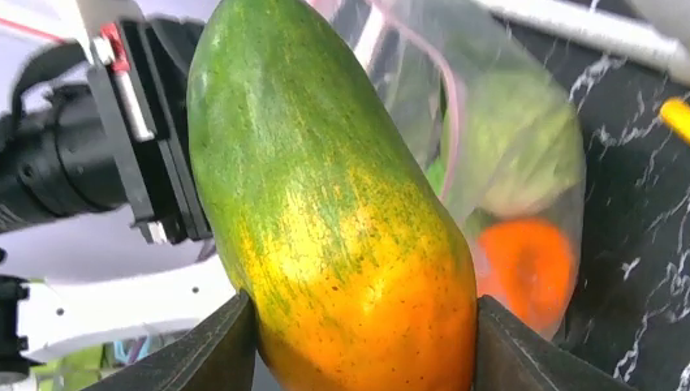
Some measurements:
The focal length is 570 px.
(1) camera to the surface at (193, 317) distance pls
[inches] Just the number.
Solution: 20.1
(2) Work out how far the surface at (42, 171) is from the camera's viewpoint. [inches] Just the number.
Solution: 10.7
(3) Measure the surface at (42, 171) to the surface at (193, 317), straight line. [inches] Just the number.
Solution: 10.5
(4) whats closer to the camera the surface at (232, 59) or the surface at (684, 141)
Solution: surface at (232, 59)
